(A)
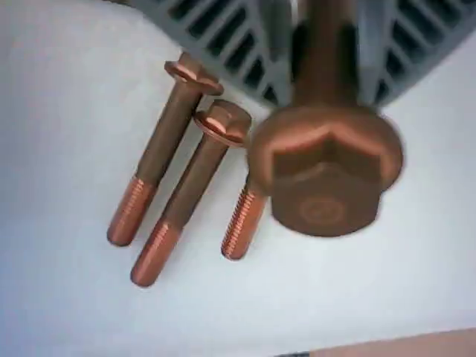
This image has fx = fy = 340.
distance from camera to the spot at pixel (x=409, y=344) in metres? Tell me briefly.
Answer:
Somewhere near 0.203 m.
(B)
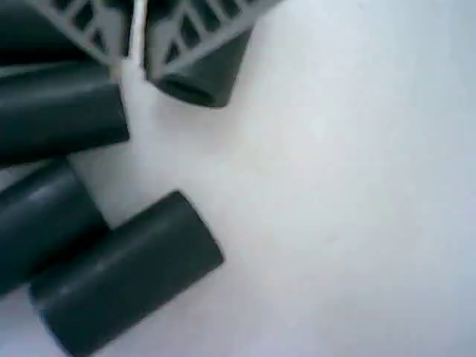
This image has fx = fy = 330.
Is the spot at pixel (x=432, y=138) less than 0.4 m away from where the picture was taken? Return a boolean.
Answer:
true
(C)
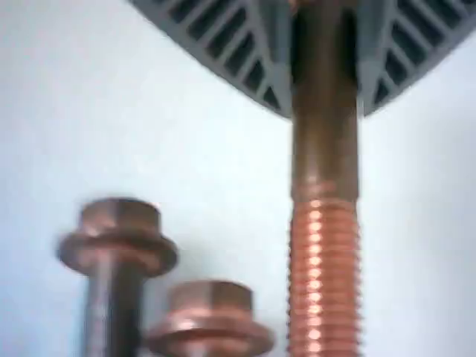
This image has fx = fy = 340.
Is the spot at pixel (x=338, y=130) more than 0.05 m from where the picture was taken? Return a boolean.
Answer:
true
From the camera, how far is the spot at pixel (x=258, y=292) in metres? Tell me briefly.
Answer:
Depth: 0.220 m.
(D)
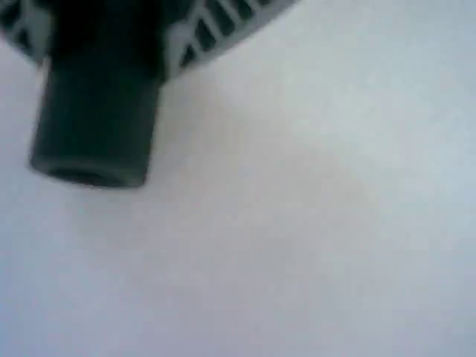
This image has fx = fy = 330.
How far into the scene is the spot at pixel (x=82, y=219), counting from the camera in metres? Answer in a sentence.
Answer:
I'd estimate 0.144 m.
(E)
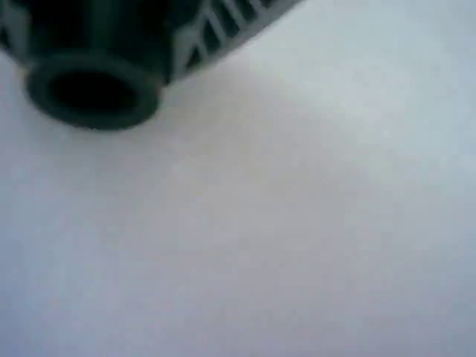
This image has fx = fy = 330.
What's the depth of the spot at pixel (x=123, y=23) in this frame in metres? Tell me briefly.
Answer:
0.075 m or so.
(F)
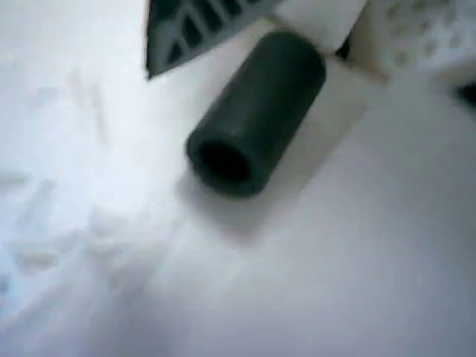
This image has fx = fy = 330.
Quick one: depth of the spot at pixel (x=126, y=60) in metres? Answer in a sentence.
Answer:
The camera is 0.138 m from the spot at pixel (x=126, y=60).
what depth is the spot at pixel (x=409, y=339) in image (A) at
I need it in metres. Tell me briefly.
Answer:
Depth: 0.204 m.
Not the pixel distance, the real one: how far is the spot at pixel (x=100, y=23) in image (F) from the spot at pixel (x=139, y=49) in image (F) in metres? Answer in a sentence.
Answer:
It's about 0.017 m.
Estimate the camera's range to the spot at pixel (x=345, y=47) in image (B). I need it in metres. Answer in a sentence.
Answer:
I'd estimate 0.181 m.
